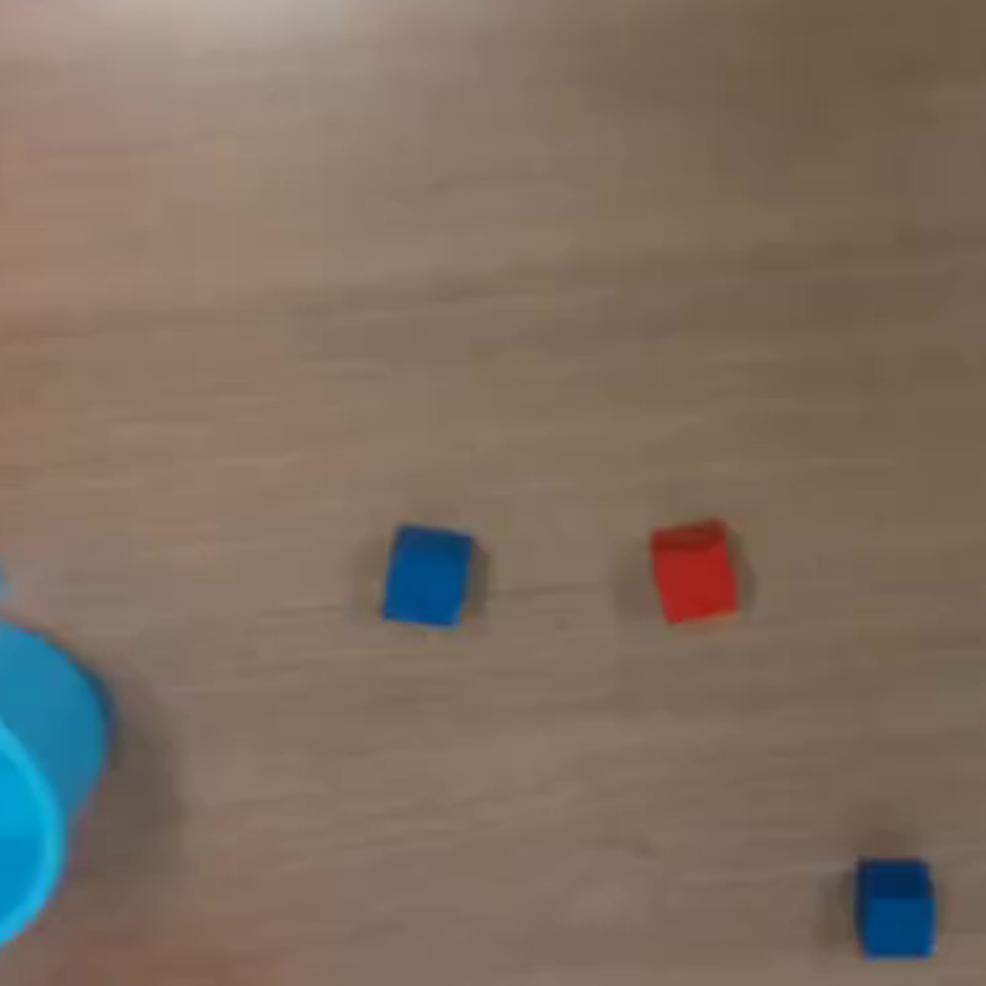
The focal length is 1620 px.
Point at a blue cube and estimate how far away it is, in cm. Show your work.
Pixel: (894, 886)
Opposite edges: (895, 862), (895, 958)
Size in the image = 958 - 862 = 96 px
Physical size ≈ 3.4 cm
Distance from the camera = focal length × physical size / size in the image = 1620 × 3.4 / 96 = 57.4 cm
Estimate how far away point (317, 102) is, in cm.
51.8
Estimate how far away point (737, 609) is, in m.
0.578
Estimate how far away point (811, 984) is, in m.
0.628
